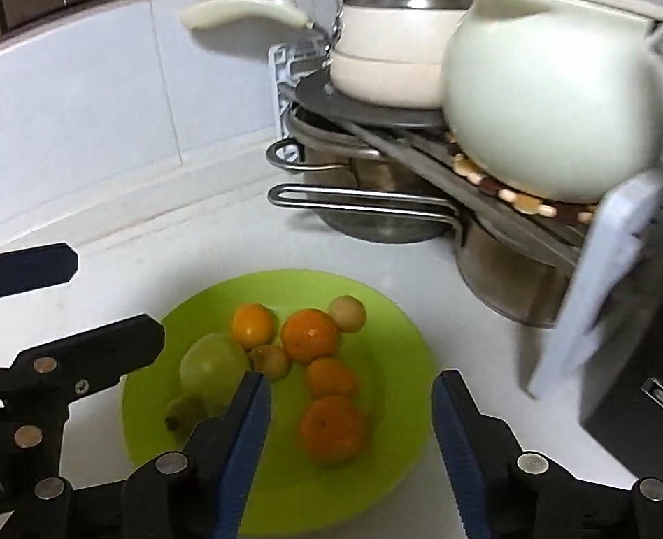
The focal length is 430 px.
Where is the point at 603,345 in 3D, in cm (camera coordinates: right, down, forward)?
(22.5, 6.4, 30.4)

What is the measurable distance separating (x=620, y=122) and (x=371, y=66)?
0.212 metres

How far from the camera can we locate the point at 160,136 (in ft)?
1.475

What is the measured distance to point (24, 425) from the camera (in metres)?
0.077

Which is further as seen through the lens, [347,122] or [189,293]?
[189,293]

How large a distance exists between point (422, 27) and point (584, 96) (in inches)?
6.79

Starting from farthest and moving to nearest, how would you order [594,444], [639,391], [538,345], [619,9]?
[538,345] → [594,444] → [639,391] → [619,9]

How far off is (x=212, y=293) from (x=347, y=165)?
0.524ft

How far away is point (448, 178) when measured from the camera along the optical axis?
0.269m

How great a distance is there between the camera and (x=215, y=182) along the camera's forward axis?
19.75 inches

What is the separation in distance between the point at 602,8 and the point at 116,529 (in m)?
0.255

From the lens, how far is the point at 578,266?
196mm

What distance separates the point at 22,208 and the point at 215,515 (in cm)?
48.8

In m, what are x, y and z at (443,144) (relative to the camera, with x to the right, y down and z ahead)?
(0.083, -0.093, 0.305)

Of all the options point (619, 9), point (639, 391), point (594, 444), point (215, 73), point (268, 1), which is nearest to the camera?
point (619, 9)

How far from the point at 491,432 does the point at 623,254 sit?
16.2 centimetres

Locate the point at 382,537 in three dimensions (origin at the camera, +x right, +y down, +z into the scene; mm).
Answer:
(28, 157, 216)

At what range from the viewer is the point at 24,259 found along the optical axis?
0.150 metres

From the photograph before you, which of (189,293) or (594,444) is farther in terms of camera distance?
(189,293)

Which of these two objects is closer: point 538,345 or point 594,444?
point 594,444

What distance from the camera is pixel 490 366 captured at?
30.5 centimetres

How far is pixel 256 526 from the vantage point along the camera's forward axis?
0.685 feet

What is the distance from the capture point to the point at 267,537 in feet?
0.719
